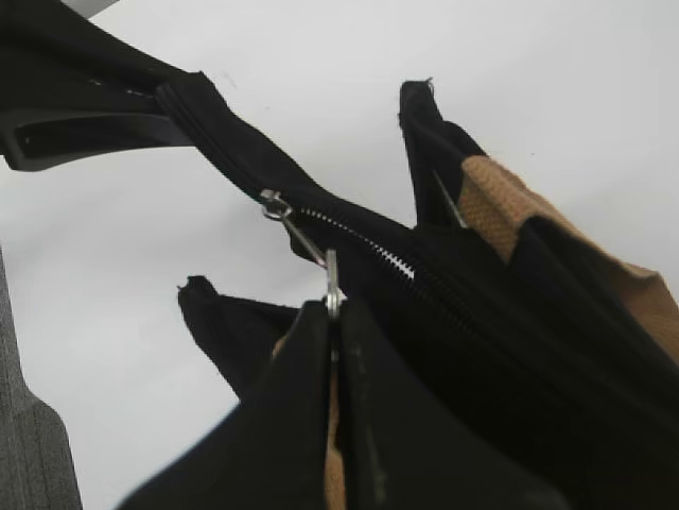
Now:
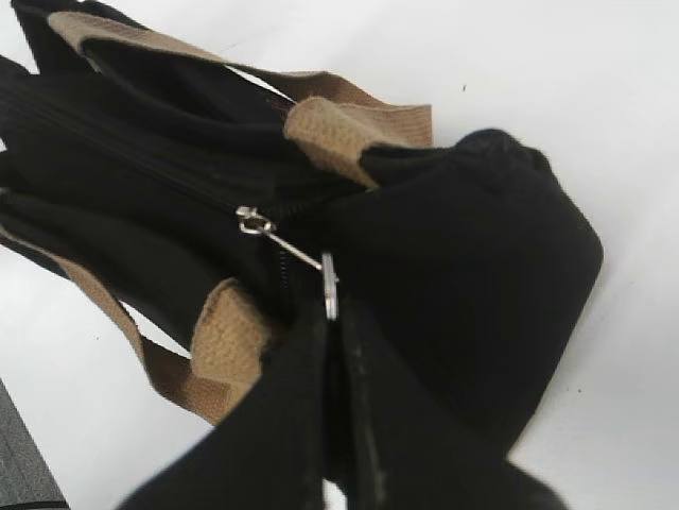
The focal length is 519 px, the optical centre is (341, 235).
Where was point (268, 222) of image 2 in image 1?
moved
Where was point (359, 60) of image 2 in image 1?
[614, 209]
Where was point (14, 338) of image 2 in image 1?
[91, 377]
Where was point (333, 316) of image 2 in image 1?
on the gripper
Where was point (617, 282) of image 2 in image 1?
out of view
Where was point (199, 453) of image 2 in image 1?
on the gripper
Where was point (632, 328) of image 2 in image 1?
out of view
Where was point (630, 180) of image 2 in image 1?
out of view
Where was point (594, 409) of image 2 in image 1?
out of view
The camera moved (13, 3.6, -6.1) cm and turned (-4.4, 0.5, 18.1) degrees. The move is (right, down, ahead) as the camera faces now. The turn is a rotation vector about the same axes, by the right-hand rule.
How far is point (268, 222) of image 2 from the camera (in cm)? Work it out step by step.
Same point in image 1: it moved, so can't triangulate
Estimated depth ≈ 15.2 cm
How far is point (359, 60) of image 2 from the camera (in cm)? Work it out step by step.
Same point in image 1: (614, 209)
Lens distortion: small
With the camera's turn undone = (614, 209) rotated by (4.4, -0.5, -18.1) degrees = (584, 86)
Disparity in x = 584 − 359 = 225 px
Pixels from centre = 584 − 341 = 243 px
Depth = (focal length × move right − pixels from centre × move ahead) / disparity = (519 × 13 − 243 × (-6.1)) / 225 = (6747 − (-1482.3)) / 225 = 8229.3 / 225 = 36.6 cm
